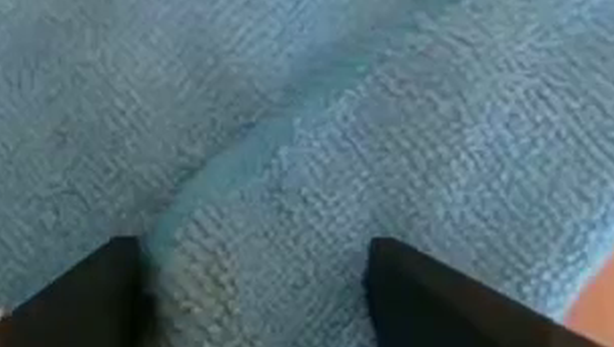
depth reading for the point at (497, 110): 11.6 cm
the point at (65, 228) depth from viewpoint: 10.4 cm
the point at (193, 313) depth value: 9.9 cm
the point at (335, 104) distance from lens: 11.2 cm
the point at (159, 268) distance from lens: 9.9 cm
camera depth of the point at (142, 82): 11.1 cm
